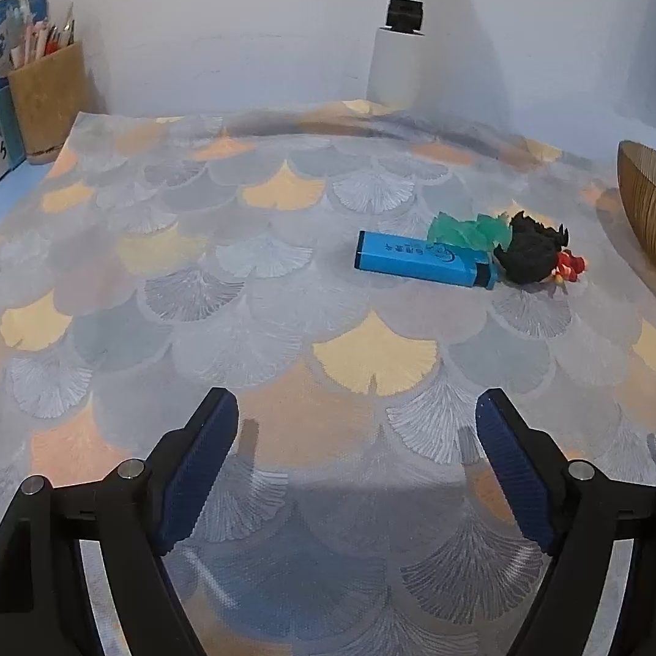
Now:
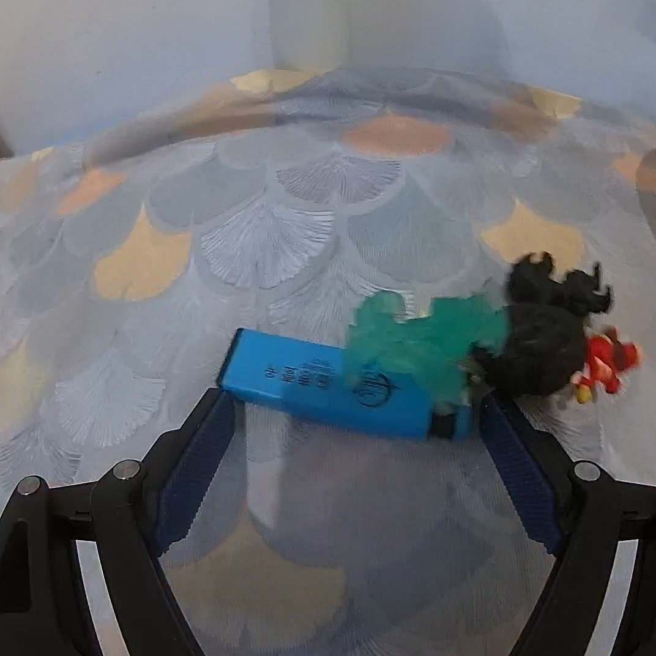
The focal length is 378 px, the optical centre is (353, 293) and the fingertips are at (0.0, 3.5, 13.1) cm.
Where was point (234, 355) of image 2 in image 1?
[363, 240]
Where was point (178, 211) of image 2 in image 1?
[313, 168]
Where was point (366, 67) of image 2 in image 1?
[427, 111]
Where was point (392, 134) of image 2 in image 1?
[442, 152]
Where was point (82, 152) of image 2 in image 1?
[220, 122]
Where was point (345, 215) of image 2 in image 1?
[420, 184]
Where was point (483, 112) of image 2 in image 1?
[495, 150]
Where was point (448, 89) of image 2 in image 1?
[476, 133]
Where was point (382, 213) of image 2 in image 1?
[440, 188]
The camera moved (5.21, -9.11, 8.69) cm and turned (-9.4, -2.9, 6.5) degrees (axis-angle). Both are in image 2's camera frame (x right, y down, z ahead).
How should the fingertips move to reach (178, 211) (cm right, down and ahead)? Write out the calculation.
Same point in image 1: (313, 168)
Lens distortion: too large to triangulate
Estimated depth ≈ 16.2 cm
Right of the camera ≈ -8.2 cm
Down from the camera ≈ -3.9 cm
Offset = (right, down, depth) − fingertips = (-8.2, -3.9, 16.2) − (0.0, 3.5, 13.1) = (-8.2, -7.4, 3.1) cm
Between the fingers? no
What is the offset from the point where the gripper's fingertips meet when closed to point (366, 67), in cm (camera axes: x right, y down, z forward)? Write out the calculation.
Same point in image 1: (427, 111)
Lens distortion: too large to triangulate
Estimated depth ≈ 18.8 cm
Right of the camera ≈ 0.8 cm
Down from the camera ≈ -12.9 cm
Offset = (right, down, depth) − fingertips = (0.8, -12.9, 18.8) − (0.0, 3.5, 13.1) = (0.8, -16.4, 5.7) cm
Between the fingers? no
